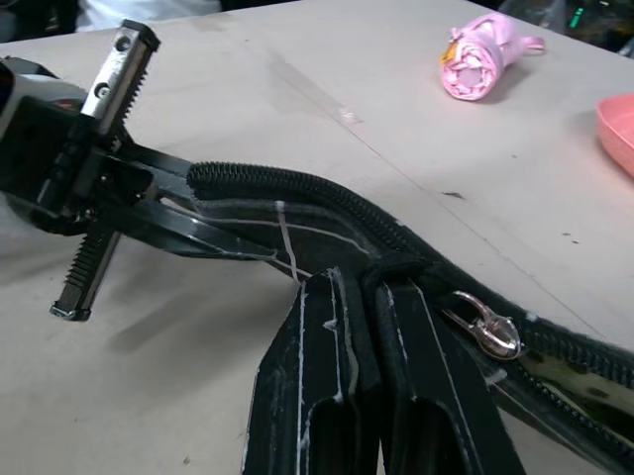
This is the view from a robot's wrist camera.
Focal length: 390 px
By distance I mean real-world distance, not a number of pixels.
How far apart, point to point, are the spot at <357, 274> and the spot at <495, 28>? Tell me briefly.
The spot at <357, 274> and the spot at <495, 28> are 39cm apart.

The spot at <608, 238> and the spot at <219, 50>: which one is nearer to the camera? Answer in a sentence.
Looking at the spot at <608, 238> and the spot at <219, 50>, what sits nearer the lens is the spot at <608, 238>.

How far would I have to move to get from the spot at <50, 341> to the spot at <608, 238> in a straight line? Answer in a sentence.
The distance from the spot at <50, 341> to the spot at <608, 238> is 33cm.

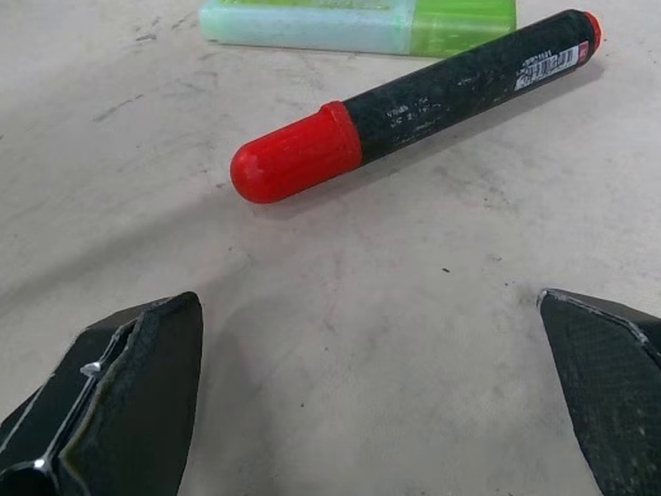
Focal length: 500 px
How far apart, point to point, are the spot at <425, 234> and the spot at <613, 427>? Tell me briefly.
The spot at <425, 234> and the spot at <613, 427> are 6cm apart.

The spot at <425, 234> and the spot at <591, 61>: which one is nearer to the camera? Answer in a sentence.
Looking at the spot at <425, 234> and the spot at <591, 61>, what sits nearer the lens is the spot at <425, 234>.

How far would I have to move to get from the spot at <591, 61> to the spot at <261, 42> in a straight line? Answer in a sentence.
The distance from the spot at <591, 61> to the spot at <261, 42> is 11cm.

